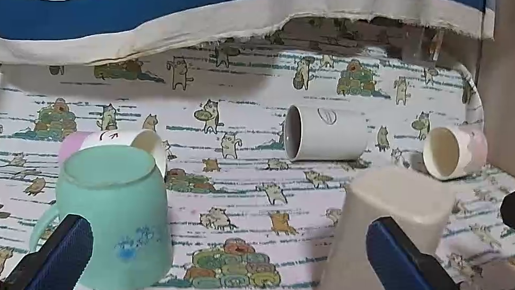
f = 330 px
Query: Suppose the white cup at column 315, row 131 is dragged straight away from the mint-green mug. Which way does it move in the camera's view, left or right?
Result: Right
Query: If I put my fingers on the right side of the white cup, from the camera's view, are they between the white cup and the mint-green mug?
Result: No
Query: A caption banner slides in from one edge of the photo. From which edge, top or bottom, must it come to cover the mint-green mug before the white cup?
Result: Bottom
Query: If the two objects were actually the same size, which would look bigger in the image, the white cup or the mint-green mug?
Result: The mint-green mug
